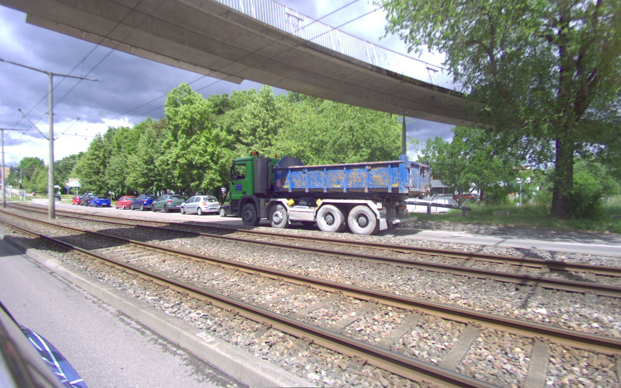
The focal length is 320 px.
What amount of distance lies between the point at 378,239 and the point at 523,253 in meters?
3.43

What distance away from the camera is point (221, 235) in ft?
35.4

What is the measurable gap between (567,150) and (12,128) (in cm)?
5890

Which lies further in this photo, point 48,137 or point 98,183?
point 98,183

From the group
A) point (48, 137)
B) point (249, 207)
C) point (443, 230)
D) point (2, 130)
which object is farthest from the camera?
point (2, 130)

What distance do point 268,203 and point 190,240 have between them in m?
4.10

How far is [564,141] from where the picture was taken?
42.1 ft

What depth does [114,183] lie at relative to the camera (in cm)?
4600

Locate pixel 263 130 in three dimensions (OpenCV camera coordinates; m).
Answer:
(-3.30, -4.67, 24.97)

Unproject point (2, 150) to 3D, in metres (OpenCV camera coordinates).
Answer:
(-40.15, -5.48, 42.74)

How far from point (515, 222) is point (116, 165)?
48.7m

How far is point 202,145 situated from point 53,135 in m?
11.2

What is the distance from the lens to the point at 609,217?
43.3ft

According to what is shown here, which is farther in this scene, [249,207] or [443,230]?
[249,207]

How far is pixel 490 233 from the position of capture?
1223 cm

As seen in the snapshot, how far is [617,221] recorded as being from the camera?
13.1 m

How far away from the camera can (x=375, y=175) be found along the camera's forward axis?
10793 mm

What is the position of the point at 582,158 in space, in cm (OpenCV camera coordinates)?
(1099, -131, 1280)

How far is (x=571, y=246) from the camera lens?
8163 millimetres

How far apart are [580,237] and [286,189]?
36.8 ft

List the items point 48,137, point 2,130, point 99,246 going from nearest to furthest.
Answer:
1. point 99,246
2. point 48,137
3. point 2,130

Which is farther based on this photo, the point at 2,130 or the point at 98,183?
the point at 98,183

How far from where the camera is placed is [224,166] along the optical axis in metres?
32.6
